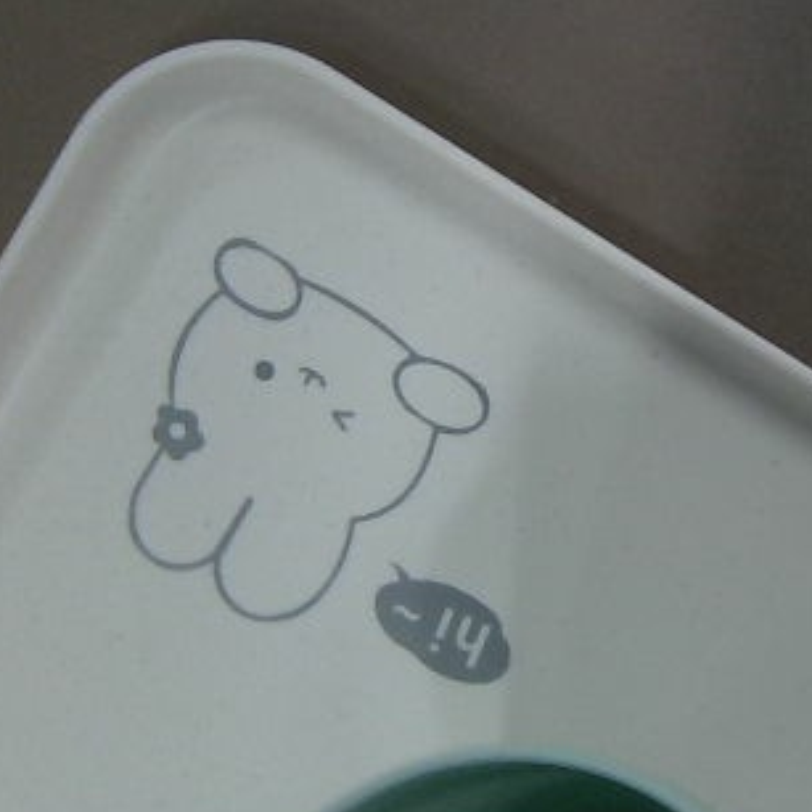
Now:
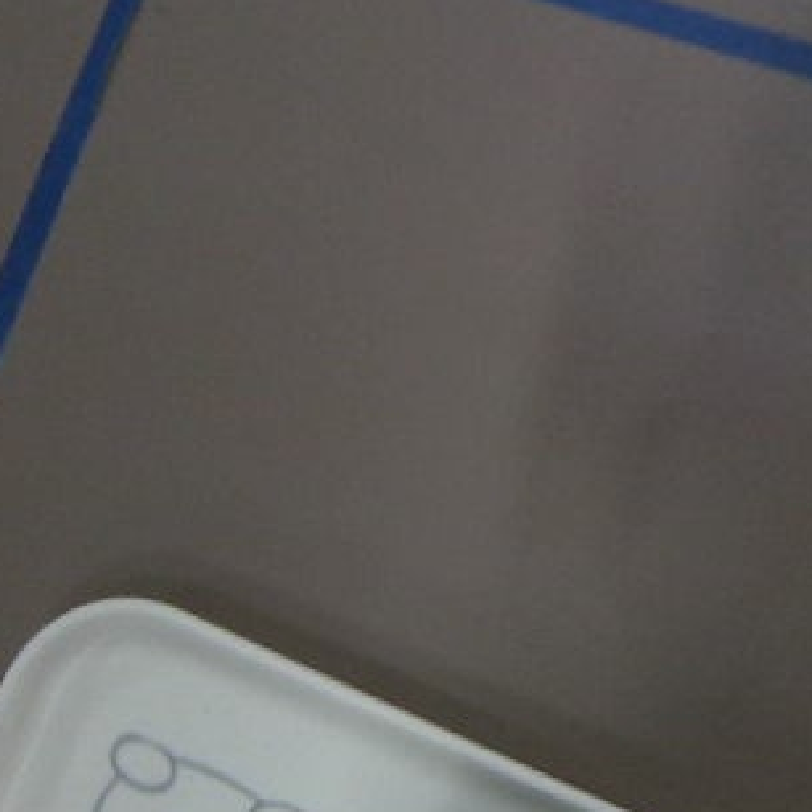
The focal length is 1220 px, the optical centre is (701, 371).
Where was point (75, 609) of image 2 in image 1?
[187, 47]
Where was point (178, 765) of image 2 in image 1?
[306, 290]
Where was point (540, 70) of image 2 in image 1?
out of view
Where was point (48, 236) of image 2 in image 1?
out of view
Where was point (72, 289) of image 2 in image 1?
out of view
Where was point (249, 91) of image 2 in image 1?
out of view
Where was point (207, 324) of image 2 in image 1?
out of view
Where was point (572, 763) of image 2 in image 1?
out of view
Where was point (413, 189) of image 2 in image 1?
out of view
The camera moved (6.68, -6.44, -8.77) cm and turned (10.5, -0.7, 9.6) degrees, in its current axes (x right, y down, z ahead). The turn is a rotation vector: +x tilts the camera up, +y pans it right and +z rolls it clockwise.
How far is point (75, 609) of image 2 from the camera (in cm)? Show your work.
In image 1: (187, 47)
Lens distortion: small
Corrected for the turn = (187, 47) rotated by (-10.5, 0.7, -9.6) degrees = (190, 363)
Disparity in y = 363 − 609 = -246 px
Pixels from centre = 363 − 371 = -8 px
Depth = (focal length × move down − pixels from centre × move ahead) ÷ disparity = (1220 × (-6.44) − (-8) × (-8.77)) ÷ (-246) = (-7856.8 − 70.16) ÷ (-246) = -7926.96 ÷ (-246) = 32.2 cm
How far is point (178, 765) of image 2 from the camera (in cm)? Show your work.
In image 1: (306, 290)
Lens distortion: small
Corrected for the turn = (306, 290) rotated by (-10.5, 0.7, -9.6) degrees = (329, 580)
Disparity in y = 580 − 765 = -185 px
Pixels from centre = 580 − 371 = 209 px
Depth = (focal length × move down − pixels from centre × move ahead) ÷ disparity = (1220 × (-6.44) − 209 × (-8.77)) ÷ (-185) = (-7856.8 − (-1832.93)) ÷ (-185) = -6023.87 ÷ (-185) = 32.6 cm
